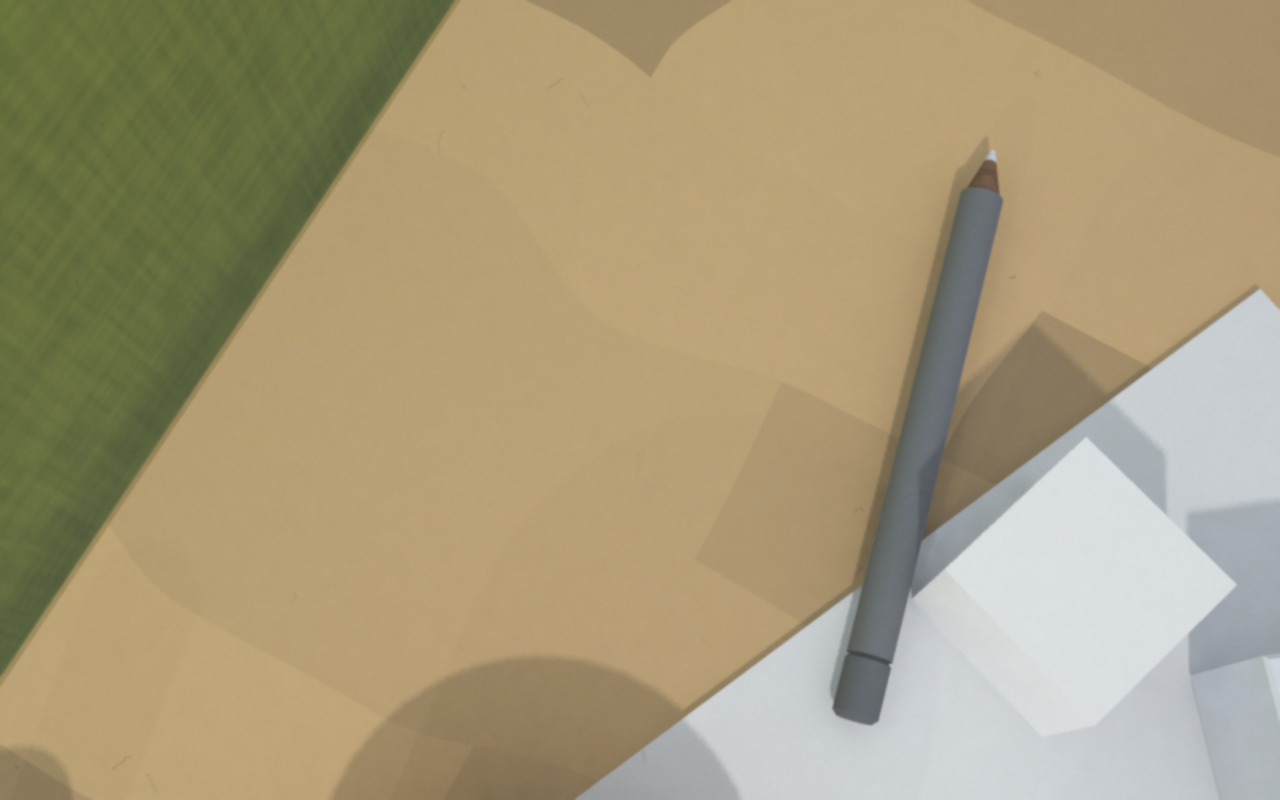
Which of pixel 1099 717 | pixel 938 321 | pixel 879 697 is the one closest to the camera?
pixel 1099 717

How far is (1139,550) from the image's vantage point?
0.255 m

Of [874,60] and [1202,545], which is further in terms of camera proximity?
[874,60]

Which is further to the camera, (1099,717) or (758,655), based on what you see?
(758,655)

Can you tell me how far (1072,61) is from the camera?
324 mm

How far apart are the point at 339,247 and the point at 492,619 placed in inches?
3.46

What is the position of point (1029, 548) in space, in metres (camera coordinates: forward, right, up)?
(0.256, 0.069, -0.026)

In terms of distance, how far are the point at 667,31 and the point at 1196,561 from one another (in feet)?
0.530

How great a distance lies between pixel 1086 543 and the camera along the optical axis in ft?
0.839

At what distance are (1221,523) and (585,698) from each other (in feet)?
0.434

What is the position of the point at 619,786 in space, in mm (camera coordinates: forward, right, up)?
(280, -4, -75)

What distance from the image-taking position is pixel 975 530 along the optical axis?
0.293 meters

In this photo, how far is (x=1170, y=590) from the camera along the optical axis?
0.831 feet

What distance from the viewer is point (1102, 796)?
0.278 m

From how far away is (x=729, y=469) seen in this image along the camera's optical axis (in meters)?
0.299

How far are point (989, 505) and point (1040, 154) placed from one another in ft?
0.264

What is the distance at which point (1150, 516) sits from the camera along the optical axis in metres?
0.257

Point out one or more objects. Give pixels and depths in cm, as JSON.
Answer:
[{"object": "cube", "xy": [1074, 593], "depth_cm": 25.3}]
